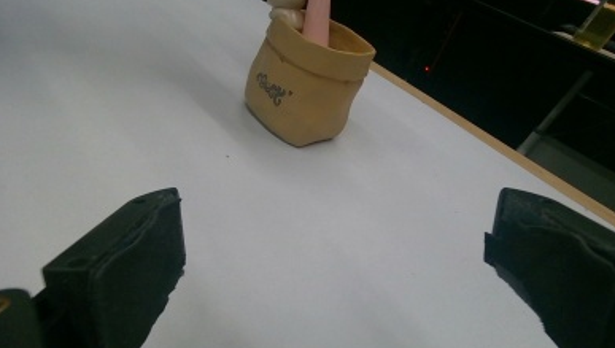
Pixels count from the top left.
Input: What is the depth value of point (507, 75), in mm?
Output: 1492
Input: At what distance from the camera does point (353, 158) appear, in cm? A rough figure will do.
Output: 27
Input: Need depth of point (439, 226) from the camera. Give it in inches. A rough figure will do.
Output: 9
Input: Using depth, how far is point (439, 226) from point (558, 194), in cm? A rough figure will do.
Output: 20
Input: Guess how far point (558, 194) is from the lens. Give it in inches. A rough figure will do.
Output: 14
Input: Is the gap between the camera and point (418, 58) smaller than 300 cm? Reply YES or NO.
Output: YES.
